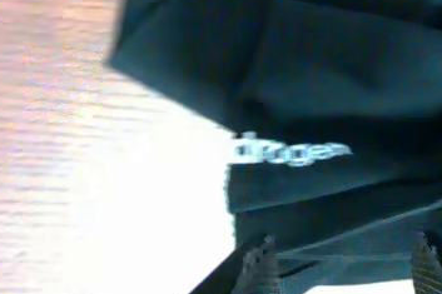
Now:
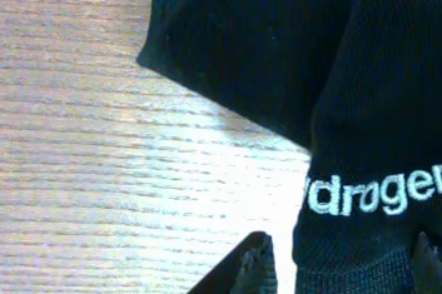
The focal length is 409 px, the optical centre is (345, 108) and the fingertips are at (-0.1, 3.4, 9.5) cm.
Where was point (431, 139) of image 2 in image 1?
[323, 120]
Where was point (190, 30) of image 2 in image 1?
[152, 42]
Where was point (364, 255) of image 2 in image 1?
[273, 195]
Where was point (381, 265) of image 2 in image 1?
[287, 206]
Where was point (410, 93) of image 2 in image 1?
[310, 91]
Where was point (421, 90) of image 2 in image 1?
[318, 89]
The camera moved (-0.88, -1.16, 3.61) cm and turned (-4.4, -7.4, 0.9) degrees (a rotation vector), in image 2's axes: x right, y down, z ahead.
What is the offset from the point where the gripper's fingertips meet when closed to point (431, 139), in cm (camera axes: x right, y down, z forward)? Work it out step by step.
In image 1: (323, 120)
Lens distortion: small
With the camera's turn undone = (323, 120) rotated by (4.4, 7.4, -0.9) degrees = (376, 88)
Parallax in x = 376 - 431 = -55 px
Pixels from centre = 376 - 345 = 31 px
Depth = (focal length * move right - pixels from centre * move ahead) / parallax = (409 * (-0.88) - 31 * 3.61) / (-55) = (-359.92 - 111.91) / (-55) = -471.83 / (-55) = 8.6 cm
Right of the camera = (x - centre x) * depth / focal length = (431 - 345) * 8.6 / 409 = 1.8 cm
Down from the camera = (y - centre y) * depth / focal length = (139 - 108) * 8.6 / 409 = 0.7 cm
From the fingertips = (right, down, depth) - fingertips = (1.8, 0.7, 8.6) - (-0.1, 3.4, 9.5) = (1.9, -2.7, -0.9) cm
Between the fingers? no
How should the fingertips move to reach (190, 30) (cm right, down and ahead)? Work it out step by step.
In image 1: (152, 42)
Lens distortion: small, but the parallax is too slight for a reliable depth
Depth: about 8.7 cm
Right of the camera = (x - centre x) * depth / focal length = (190 - 345) * 8.7 / 409 = -3.3 cm
Down from the camera = (y - centre y) * depth / focal length = (30 - 108) * 8.7 / 409 = -1.7 cm
From the fingertips = (right, down, depth) - fingertips = (-3.3, -1.7, 8.7) - (-0.1, 3.4, 9.5) = (-3.2, -5.1, -0.8) cm
Between the fingers? no
